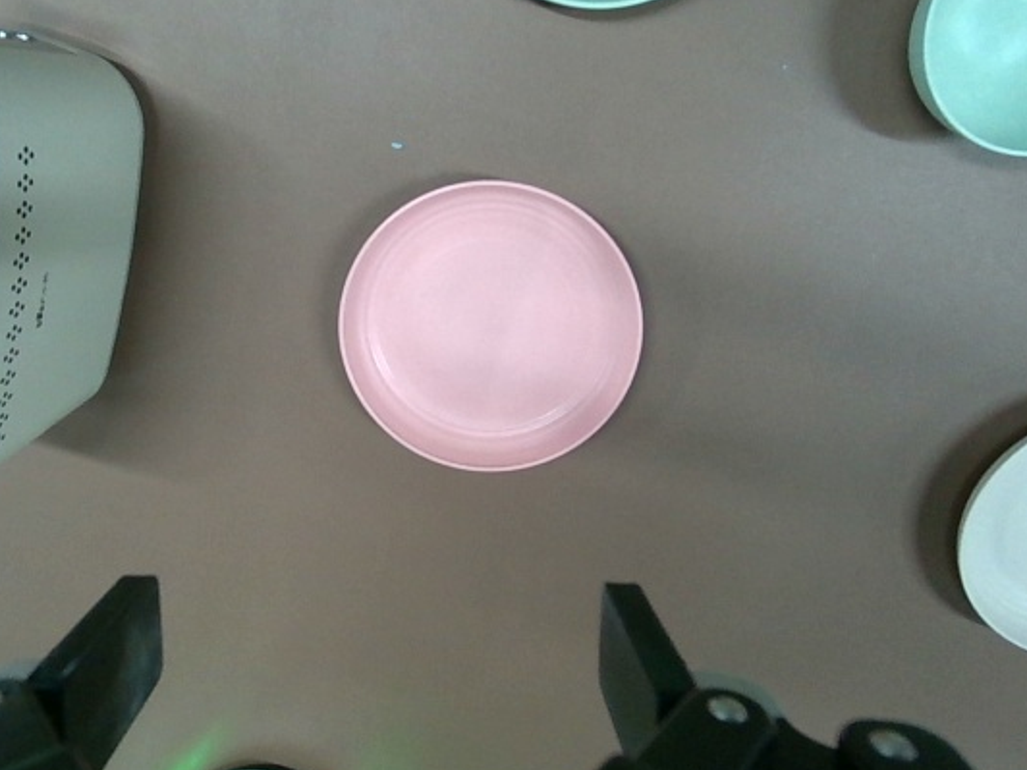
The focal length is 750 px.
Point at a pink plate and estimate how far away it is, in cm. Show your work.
Location: (489, 321)
Endpoints: (340, 326), (641, 326)
Span in pixels = 641 - 340 = 301 px
Real span ≈ 20.1 cm
Distance = focal length × real span / span in pixels = 750 × 20.1 / 301 = 50.1 cm
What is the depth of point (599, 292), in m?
0.50
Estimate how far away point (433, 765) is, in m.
0.63
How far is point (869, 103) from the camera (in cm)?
45.3
